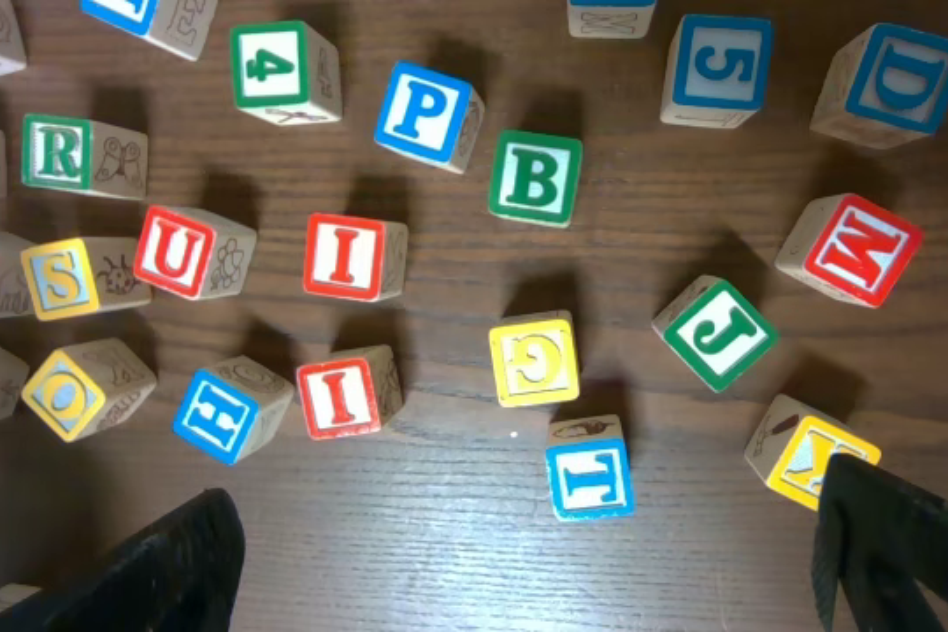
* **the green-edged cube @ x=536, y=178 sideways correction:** right: 0.008 metres
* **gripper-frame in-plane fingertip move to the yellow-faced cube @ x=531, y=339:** right: 0.006 metres / down: 0.024 metres
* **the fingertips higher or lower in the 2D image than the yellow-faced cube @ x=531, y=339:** lower
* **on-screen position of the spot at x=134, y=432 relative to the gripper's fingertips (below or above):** above
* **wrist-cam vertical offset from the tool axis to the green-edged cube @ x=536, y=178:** up: 0.031 metres
